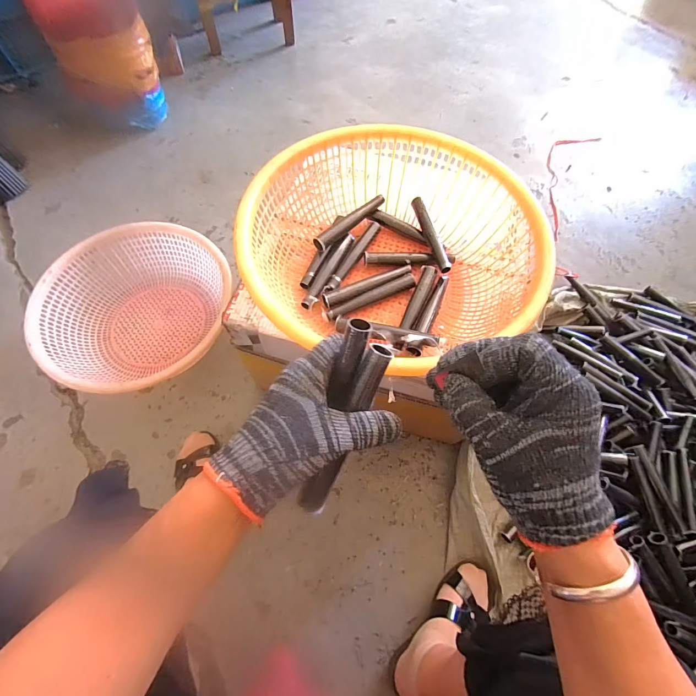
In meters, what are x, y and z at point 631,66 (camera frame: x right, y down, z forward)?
(1.099, -1.088, 1.344)

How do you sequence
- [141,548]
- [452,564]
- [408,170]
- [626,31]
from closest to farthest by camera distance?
[141,548] → [408,170] → [452,564] → [626,31]

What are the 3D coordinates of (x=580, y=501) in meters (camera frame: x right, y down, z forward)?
(0.127, 0.084, 0.190)

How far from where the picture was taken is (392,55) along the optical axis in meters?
1.297

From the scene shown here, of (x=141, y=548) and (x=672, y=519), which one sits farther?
(x=672, y=519)

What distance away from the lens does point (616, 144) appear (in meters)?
1.167

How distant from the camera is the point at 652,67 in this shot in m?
1.339

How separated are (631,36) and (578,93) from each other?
1.604 ft

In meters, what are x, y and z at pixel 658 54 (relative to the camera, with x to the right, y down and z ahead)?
(1.203, -1.135, 1.343)

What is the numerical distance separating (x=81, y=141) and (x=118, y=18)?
365 millimetres

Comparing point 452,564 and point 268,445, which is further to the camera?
point 452,564

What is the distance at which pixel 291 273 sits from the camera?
549 mm

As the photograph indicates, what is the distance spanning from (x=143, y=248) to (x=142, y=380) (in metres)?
0.358

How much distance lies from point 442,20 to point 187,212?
4.384 feet

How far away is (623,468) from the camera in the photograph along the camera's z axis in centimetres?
65.3

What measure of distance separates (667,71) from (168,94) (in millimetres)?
1853

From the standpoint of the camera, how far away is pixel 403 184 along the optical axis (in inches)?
23.39

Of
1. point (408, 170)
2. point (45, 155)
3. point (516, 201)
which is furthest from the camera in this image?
point (45, 155)

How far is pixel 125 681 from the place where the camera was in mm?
192

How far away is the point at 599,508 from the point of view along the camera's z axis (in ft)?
0.634

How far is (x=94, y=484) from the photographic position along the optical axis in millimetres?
329

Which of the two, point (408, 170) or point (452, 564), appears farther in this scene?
point (452, 564)

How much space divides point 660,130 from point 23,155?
205.5cm
